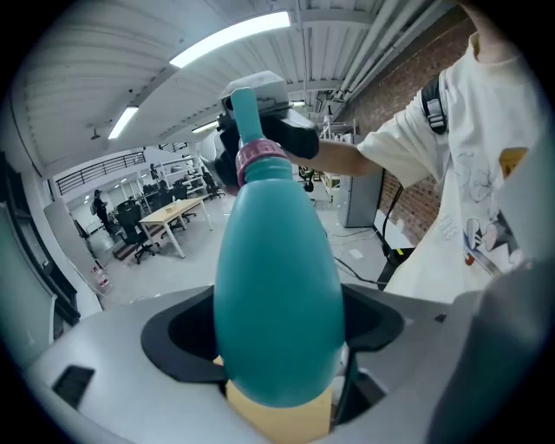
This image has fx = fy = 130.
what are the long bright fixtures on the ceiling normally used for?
lighting up the room
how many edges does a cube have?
twelve edges
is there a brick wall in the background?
yes, there's a brick wall behind the person.
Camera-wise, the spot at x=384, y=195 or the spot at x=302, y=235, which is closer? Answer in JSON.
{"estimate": "spot at x=302, y=235"}
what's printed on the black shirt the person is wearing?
the shirt is actually white, with drawings on it
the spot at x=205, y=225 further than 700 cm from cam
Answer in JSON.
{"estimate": false}
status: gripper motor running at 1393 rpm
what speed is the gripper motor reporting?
1393 rpm
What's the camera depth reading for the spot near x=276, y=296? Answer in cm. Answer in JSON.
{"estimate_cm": 5.9}
